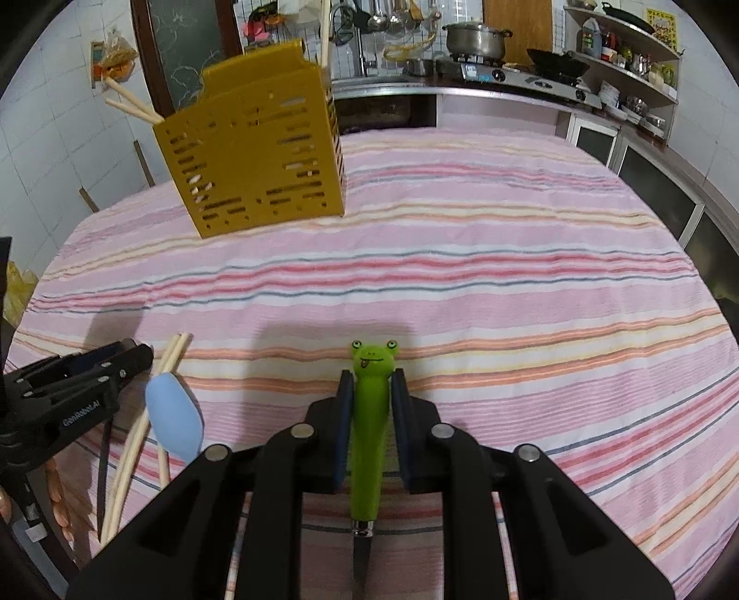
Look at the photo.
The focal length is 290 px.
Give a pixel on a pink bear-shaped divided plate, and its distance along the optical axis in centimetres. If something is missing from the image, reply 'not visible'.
not visible
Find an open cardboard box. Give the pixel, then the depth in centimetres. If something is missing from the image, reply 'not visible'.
not visible
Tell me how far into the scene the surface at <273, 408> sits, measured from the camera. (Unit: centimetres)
13.4
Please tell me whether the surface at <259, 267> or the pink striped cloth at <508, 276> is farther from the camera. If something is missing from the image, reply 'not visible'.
surface at <259, 267>
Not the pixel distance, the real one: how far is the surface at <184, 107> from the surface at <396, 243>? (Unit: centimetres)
175.0
